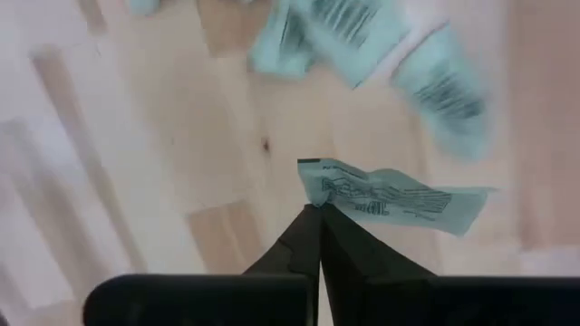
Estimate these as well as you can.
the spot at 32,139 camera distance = 151 mm
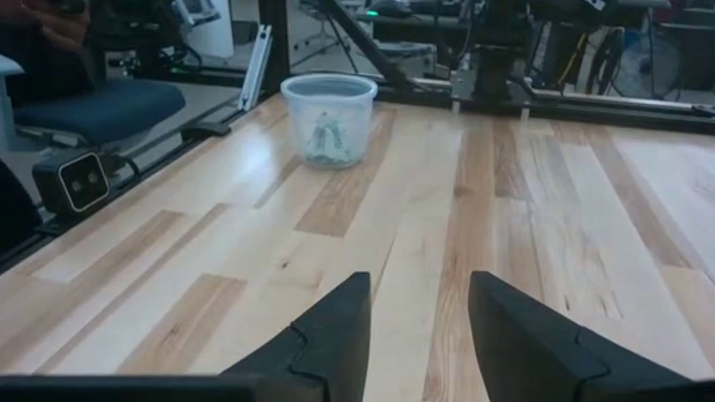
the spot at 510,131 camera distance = 617 mm
